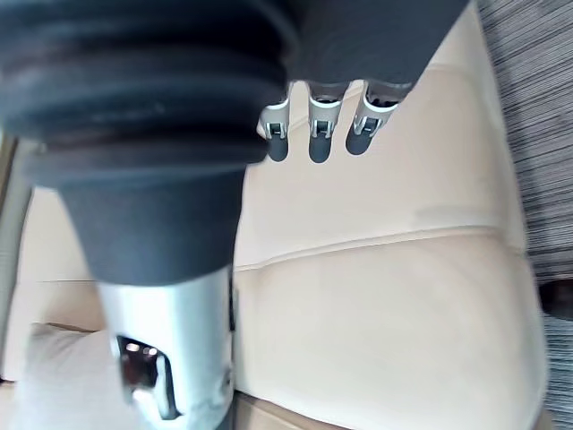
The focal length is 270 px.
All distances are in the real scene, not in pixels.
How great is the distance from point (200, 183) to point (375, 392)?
30.0cm

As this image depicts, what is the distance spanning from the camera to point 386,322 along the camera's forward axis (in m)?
0.271

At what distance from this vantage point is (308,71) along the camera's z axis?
6.9 centimetres

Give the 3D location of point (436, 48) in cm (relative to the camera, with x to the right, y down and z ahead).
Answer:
(4.0, -4.5, 6.8)

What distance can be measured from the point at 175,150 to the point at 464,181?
0.985ft

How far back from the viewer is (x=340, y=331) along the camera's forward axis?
1.012 feet

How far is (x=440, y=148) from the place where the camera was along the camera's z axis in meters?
0.276

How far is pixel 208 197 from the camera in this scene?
0.056 m

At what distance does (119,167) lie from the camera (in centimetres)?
4.9

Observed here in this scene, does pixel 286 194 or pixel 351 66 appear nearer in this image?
pixel 351 66

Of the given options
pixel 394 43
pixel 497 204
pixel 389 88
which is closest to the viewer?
pixel 394 43

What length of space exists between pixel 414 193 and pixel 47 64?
292mm

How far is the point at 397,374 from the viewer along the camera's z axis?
10.06 inches

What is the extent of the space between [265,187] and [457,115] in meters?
0.273

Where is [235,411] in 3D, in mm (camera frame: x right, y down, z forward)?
(-71, 301, 435)

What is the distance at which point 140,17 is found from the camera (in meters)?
0.040

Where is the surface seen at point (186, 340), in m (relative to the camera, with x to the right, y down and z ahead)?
(-0.022, 0.027, 0.063)

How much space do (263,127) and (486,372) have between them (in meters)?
0.265

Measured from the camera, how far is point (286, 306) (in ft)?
1.243

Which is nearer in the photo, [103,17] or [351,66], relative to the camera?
[103,17]

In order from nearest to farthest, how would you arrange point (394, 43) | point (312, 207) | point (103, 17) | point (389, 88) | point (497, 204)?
point (103, 17) < point (394, 43) < point (389, 88) < point (497, 204) < point (312, 207)

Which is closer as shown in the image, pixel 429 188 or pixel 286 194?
pixel 429 188

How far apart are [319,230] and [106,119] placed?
315 millimetres
